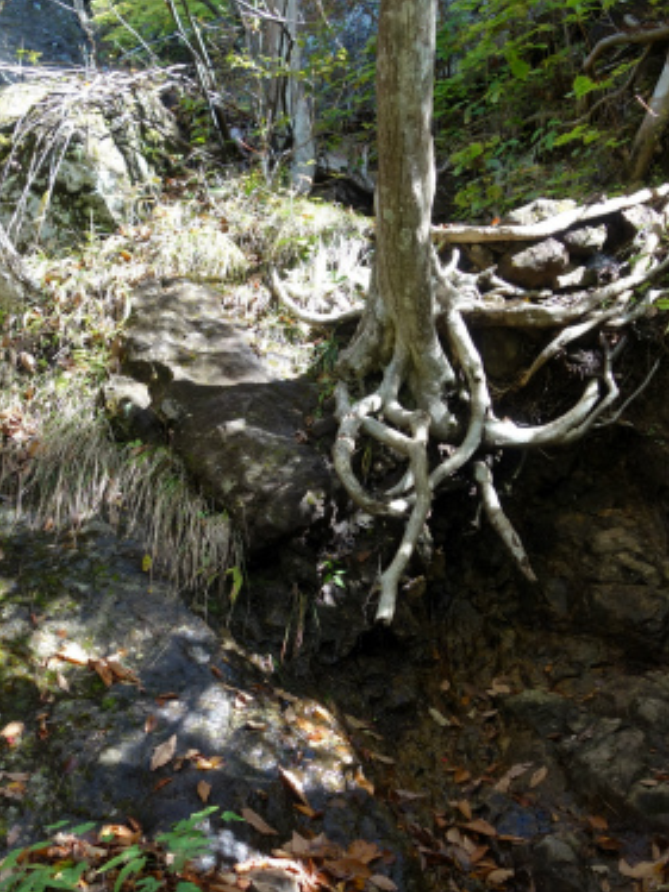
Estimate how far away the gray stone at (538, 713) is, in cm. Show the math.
Edges: (512, 694), (569, 733)
Real size ~ 36.5 cm
Apparent size = sqrt((569 - 512)**2 + (733 - 694)**2) = 69 px
Focal length ~ 760 px
Distance from the camera = focal length * real size / apparent size = 760 * 36.5 / 69 = 402.0 cm
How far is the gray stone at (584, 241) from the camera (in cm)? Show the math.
Edges: (561, 239), (607, 239)
Real size ~ 28.9 cm
Apparent size = 607 - 561 = 46 px
Distance from the camera = focal length * real size / apparent size = 760 * 28.9 / 46 = 477.5 cm
